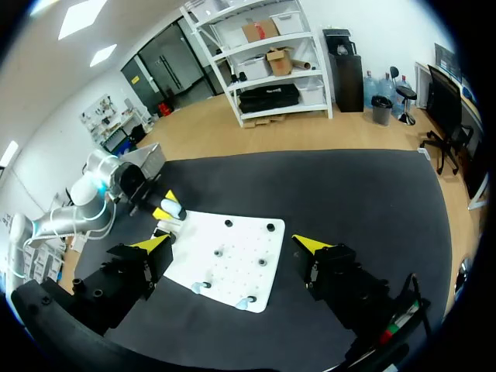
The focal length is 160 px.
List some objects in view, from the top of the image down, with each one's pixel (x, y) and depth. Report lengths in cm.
brown cardboard box: [279, 59], 120.4 cm
white storage bin: [256, 67], 140.3 cm
white metal shelf: [297, 73], 131.9 cm
white storage bin: [311, 90], 148.3 cm
black bag: [265, 98], 177.3 cm
white metal shelf: [300, 107], 166.2 cm
white pegboard: [238, 256], 25.5 cm

